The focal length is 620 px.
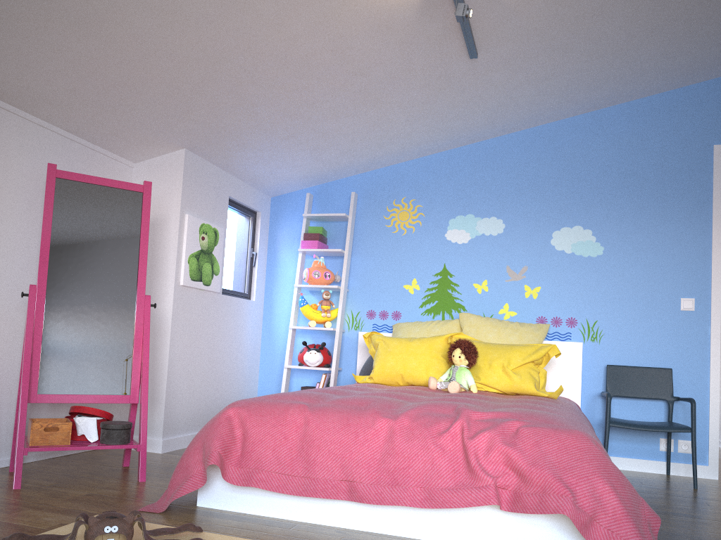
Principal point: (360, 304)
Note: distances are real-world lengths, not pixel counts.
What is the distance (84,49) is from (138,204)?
0.78m

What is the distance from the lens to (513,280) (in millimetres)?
4345

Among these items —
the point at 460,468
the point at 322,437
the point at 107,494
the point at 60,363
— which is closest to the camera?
the point at 460,468

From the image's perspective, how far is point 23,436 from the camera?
8.92 feet

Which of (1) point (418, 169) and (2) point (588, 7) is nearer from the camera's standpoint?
(2) point (588, 7)

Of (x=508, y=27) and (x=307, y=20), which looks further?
(x=508, y=27)

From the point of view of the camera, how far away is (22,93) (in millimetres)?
2935

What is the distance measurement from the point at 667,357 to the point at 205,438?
3.02m

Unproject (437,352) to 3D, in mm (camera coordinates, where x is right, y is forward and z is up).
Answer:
(472, 3815, -296)

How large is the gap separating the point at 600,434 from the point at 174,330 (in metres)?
2.80

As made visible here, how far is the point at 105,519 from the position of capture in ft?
6.16

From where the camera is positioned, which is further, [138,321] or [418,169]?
[418,169]

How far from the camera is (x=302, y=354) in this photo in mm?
4443

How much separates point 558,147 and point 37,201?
329cm

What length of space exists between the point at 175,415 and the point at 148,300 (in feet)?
3.15

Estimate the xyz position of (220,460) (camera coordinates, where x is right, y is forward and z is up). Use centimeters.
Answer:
(-53, 236, -59)

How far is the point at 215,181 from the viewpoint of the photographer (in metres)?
4.16

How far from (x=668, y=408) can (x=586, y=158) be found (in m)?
1.74

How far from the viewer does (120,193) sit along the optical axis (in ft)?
10.4

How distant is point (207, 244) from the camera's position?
13.3 feet

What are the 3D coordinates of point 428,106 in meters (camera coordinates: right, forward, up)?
(0.41, 3.79, 1.20)

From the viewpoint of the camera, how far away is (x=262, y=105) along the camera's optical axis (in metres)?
3.43

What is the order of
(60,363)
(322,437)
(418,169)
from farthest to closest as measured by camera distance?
(418,169) → (60,363) → (322,437)
